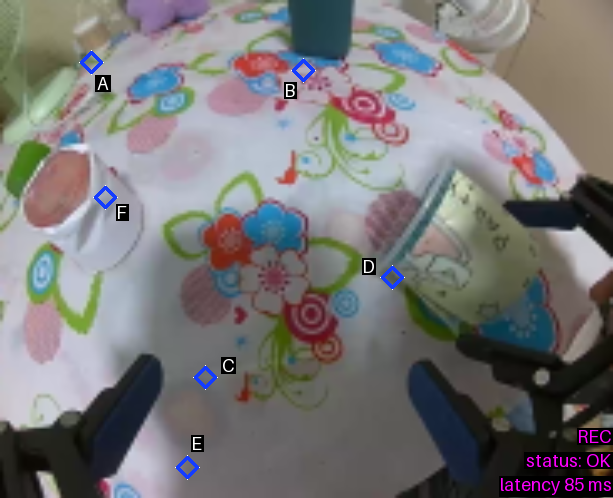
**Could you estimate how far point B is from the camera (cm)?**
26 cm

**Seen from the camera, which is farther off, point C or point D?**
point D

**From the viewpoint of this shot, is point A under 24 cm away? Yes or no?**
no

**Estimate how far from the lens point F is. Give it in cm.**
15 cm

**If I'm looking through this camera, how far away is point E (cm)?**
13 cm

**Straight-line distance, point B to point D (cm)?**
23 cm

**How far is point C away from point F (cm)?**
13 cm

